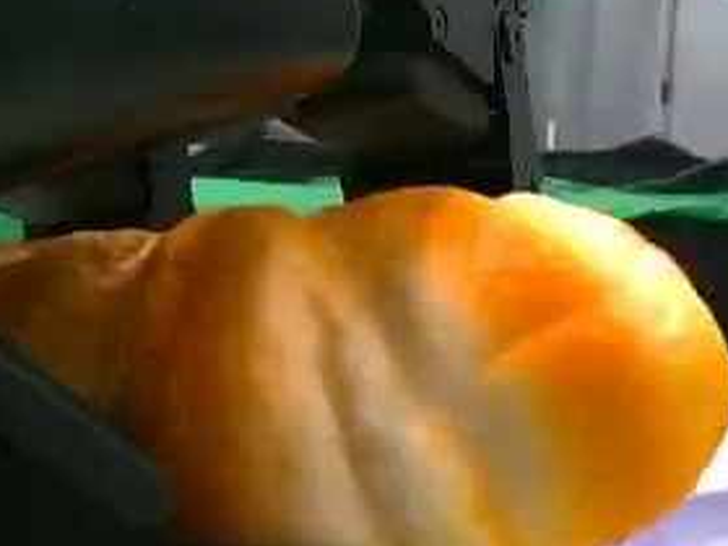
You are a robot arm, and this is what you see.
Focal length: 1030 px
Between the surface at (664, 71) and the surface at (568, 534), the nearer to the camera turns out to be the surface at (568, 534).
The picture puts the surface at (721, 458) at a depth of 46.1 cm.
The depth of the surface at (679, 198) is 86.0 cm.
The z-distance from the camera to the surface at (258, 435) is 10.0 cm.
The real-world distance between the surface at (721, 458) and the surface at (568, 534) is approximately 38.5 cm.
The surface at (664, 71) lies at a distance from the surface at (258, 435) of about 201.3 cm.
